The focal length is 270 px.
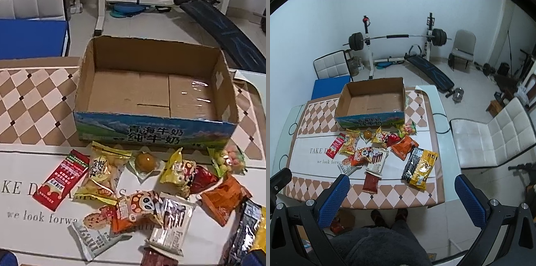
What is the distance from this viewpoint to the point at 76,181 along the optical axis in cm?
60.4

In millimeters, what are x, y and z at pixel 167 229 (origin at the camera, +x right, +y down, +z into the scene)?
(73, 197, 536)

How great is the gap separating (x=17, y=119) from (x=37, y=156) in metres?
0.14

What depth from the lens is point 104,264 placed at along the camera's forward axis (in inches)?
20.27

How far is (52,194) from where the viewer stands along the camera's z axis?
0.58 meters

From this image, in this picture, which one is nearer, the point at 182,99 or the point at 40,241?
the point at 40,241

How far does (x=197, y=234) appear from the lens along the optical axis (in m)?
0.56

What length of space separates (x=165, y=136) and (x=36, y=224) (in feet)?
1.14

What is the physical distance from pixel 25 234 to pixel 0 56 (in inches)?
35.85

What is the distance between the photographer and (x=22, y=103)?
28.31 inches

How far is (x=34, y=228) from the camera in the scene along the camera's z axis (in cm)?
54.0

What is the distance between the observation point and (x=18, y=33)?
46.43 inches

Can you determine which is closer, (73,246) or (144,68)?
(73,246)

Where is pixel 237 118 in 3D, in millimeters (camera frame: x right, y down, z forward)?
(237, -37, 593)

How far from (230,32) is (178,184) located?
5.595 feet

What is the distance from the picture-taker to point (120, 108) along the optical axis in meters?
0.72

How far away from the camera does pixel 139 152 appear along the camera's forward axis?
64.8cm

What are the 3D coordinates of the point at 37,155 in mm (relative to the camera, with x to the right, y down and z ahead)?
(-230, 51, 632)

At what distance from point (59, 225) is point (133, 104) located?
36.6cm

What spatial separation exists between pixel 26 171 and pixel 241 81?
676 millimetres
